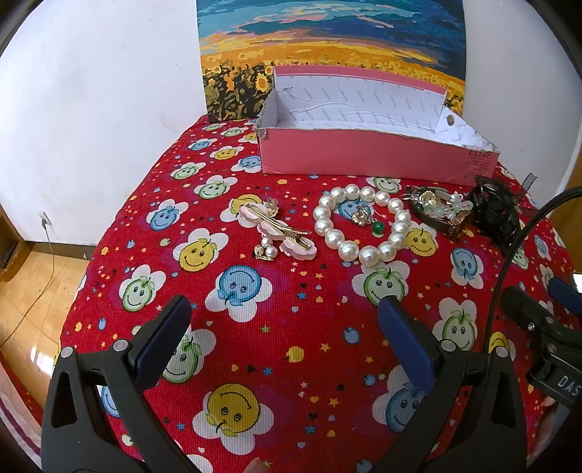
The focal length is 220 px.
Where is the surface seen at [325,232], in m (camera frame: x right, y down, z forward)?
(0.028, 0.000, 0.152)

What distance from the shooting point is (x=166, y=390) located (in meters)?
0.09

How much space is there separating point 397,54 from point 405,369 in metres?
0.43

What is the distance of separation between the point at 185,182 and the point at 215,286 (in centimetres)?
13.2

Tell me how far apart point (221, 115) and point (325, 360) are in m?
0.39

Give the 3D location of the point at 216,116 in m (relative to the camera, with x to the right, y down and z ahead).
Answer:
(-0.120, -0.207, 0.349)

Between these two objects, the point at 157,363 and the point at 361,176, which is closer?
the point at 157,363

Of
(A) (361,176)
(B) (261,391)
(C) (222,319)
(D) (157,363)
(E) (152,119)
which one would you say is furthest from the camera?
(E) (152,119)

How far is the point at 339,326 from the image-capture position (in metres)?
0.11

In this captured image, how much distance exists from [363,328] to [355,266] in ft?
0.14

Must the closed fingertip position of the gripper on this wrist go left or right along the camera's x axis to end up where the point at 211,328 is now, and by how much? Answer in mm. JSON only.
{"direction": "left", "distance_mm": 40}

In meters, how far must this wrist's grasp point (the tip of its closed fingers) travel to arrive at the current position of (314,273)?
0.02

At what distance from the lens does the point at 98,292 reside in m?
0.13

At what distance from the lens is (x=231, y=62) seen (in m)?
0.28

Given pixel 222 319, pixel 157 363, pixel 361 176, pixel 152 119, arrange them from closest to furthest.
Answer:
pixel 157 363, pixel 222 319, pixel 361 176, pixel 152 119

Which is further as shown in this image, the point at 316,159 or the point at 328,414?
the point at 316,159

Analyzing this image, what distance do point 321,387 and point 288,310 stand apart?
0.153 feet

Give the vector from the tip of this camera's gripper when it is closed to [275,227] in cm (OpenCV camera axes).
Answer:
(-0.6, -3.8, 2.0)

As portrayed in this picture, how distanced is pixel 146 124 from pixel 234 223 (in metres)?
0.44

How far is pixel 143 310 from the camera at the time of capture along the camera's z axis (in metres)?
0.12

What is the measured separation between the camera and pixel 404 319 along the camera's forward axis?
8.2cm

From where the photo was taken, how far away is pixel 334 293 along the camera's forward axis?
12.5 cm

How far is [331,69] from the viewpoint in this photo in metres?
0.25

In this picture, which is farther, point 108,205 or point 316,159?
point 108,205

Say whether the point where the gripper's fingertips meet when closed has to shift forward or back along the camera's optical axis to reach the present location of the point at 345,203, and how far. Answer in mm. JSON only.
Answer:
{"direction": "forward", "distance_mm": 49}

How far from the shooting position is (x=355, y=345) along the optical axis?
0.335 ft

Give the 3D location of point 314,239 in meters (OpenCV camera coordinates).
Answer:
(0.021, 0.004, 0.156)
